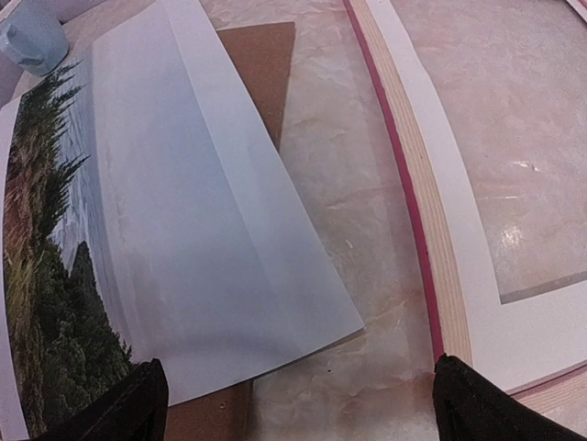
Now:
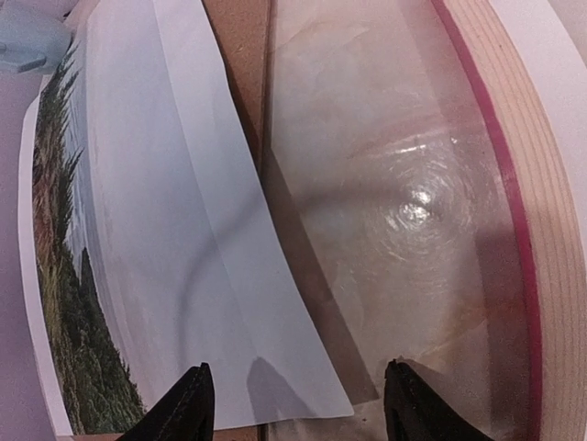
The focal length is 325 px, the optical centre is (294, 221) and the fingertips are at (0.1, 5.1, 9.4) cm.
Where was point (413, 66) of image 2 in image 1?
[368, 159]
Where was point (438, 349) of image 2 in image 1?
[376, 319]
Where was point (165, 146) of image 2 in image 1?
[197, 166]
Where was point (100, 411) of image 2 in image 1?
[74, 405]
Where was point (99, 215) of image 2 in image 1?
[109, 213]
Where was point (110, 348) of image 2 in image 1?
[105, 334]
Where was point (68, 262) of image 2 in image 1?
[53, 255]
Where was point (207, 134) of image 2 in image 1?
[243, 167]
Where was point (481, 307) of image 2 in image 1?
[401, 294]
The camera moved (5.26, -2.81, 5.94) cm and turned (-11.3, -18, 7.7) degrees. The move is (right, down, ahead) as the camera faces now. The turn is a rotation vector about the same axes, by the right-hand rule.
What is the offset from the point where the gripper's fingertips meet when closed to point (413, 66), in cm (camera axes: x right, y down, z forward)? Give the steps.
In image 1: (368, 159)
Lens distortion: too large to triangulate
Estimated depth ≈ 9.9 cm
Right of the camera ≈ 4.1 cm
Down from the camera ≈ -5.4 cm
Offset = (right, down, depth) - fingertips = (4.1, -5.4, 9.9) - (0.1, 5.1, 9.4) = (4.0, -10.5, 0.5) cm
Would the fingertips close on that exact spot? no
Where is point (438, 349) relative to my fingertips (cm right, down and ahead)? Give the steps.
In image 1: (376, 319)
Lens distortion: too large to triangulate
Estimated depth ≈ 8.7 cm
Right of the camera ≈ 4.4 cm
Down from the camera ≈ 3.9 cm
Offset = (right, down, depth) - fingertips = (4.4, 3.9, 8.7) - (0.1, 5.1, 9.4) = (4.3, -1.2, -0.7) cm
Would the fingertips close on that exact spot? maybe
